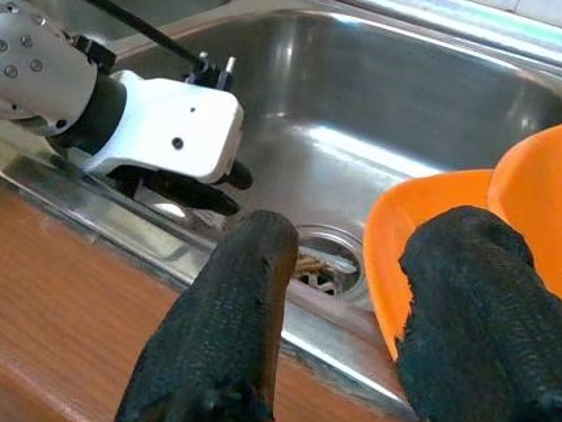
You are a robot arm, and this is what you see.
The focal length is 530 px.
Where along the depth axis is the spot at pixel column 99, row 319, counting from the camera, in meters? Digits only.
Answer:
0.213
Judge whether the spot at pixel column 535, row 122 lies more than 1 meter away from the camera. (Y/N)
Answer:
N
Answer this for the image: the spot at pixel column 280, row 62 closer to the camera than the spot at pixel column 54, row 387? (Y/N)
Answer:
N
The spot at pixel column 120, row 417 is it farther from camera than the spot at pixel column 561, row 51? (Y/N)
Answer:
N
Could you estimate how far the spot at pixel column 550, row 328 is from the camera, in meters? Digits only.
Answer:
0.064
